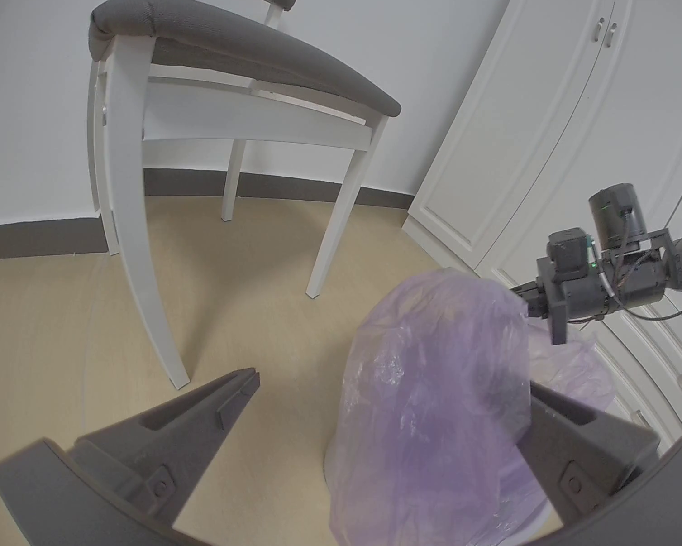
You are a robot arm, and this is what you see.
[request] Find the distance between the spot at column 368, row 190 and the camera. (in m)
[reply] 1.077 m
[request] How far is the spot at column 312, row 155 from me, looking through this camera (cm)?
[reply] 82.6 cm
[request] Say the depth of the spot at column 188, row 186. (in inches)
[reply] 26.4 in
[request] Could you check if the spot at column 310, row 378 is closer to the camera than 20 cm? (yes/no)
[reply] No
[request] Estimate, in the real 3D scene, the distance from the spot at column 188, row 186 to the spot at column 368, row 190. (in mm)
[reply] 769 mm
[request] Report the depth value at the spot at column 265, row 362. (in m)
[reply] 0.403 m
